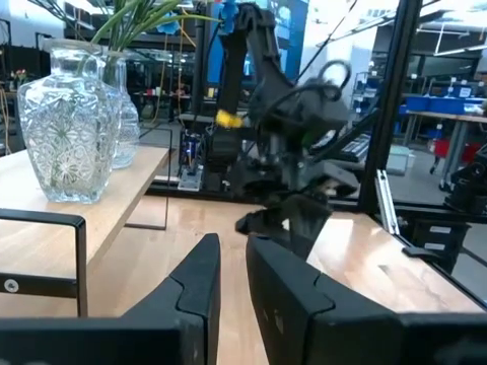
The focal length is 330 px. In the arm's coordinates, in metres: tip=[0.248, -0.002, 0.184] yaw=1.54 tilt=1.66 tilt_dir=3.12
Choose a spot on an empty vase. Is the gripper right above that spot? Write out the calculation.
Empty vase: at (68, 126)
Spot straight below the gripper: below the picture
Error right in the picture ~ -0.113 m
Error up in the picture ~ 0.149 m
Picture right, in the arm's axes = (cos(yaw), sin(yaw)) = (cos(1.54), sin(1.54)) = (0.031, 1.000)
Picture up, in the arm's axes = (-sin(yaw), cos(yaw)) = (-1.000, 0.031)
Move = error right * picture right + error up * picture up = -0.113 * (0.031, 1.000) + 0.149 * (-1.000, 0.031) = (-0.153, -0.108) m
Goal = tip + move = (0.248, -0.002) + (-0.153, -0.108) = (0.095, -0.110) m
Distance to move = sqrt((-0.153)**2 + (-0.108)**2) = 0.187 m
Lined up (within 0.02 m)? 0.187 >= 0.02, so no
